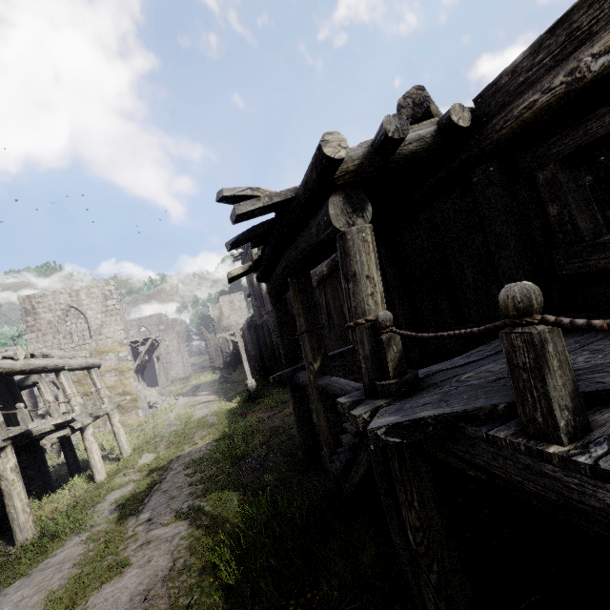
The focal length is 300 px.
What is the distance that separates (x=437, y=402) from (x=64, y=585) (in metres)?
6.90

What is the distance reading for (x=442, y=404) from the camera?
85.4 inches

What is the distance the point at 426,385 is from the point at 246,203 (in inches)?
113

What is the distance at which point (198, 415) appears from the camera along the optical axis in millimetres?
19141

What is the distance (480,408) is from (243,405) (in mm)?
17919

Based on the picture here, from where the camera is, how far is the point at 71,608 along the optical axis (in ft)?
14.5

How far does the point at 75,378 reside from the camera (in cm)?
2222

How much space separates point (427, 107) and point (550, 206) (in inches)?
77.2

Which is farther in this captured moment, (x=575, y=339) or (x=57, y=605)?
(x=57, y=605)

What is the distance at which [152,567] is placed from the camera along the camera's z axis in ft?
15.5

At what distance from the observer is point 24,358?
34.4 ft

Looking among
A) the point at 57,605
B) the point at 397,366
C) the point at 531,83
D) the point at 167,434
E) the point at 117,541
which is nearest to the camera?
the point at 397,366

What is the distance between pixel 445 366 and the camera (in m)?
3.37

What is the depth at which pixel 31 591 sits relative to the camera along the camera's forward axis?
16.8ft

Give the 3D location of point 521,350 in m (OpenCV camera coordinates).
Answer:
(1.10, 0.23, 1.55)

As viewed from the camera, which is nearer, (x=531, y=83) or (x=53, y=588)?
(x=531, y=83)

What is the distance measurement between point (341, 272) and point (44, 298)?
90.2ft

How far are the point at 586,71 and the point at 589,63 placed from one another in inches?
2.1

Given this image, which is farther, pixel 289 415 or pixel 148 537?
pixel 289 415

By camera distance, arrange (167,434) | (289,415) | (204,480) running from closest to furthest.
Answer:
1. (204,480)
2. (289,415)
3. (167,434)

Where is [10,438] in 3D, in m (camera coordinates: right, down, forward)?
(-7.95, 3.61, 8.22)

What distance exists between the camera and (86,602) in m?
4.43

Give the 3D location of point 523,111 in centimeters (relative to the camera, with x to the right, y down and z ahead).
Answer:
(240, -213, 335)
